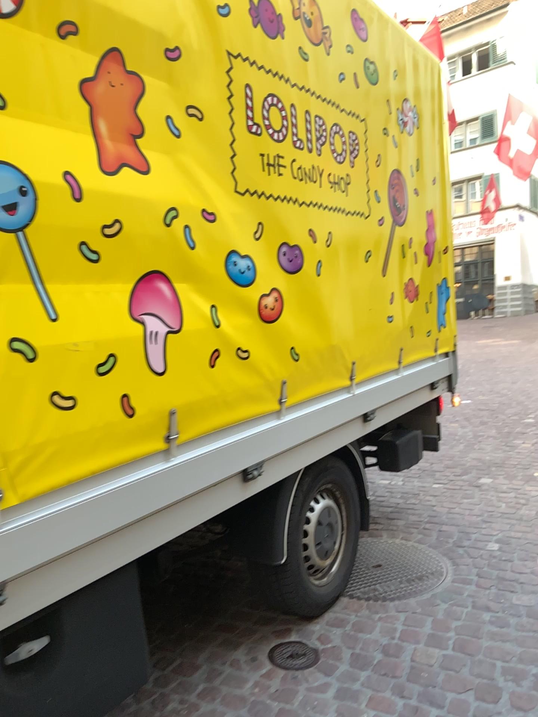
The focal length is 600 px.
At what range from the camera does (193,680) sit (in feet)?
7.15

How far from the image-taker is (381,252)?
9.60 feet

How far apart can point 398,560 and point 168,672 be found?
1339 mm

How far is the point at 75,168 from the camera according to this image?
1423 mm

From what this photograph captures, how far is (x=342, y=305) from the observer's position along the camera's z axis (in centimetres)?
257

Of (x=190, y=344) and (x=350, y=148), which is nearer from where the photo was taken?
(x=190, y=344)

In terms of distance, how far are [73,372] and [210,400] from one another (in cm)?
52

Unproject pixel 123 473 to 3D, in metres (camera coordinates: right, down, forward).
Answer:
(-0.38, 0.30, 1.54)

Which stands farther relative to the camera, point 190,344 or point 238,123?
point 238,123

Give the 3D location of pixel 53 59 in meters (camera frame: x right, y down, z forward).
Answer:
(-0.50, -0.68, 1.38)

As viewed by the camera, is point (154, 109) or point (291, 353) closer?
point (154, 109)

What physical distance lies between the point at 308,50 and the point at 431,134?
1.48m

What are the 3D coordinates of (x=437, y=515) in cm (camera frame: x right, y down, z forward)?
(102, 97, 366)

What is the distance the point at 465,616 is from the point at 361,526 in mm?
690

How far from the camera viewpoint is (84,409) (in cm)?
142

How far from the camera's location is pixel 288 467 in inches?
89.1

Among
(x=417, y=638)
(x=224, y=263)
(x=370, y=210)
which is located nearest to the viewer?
(x=224, y=263)

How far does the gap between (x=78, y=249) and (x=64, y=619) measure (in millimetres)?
892

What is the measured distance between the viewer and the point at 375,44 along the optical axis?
2883 mm

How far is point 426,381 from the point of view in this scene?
11.7 ft

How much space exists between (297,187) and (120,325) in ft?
3.38

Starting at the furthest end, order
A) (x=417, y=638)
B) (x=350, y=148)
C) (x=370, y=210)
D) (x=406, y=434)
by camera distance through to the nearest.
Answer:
(x=406, y=434) > (x=370, y=210) > (x=350, y=148) > (x=417, y=638)

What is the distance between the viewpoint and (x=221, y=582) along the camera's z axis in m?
2.92
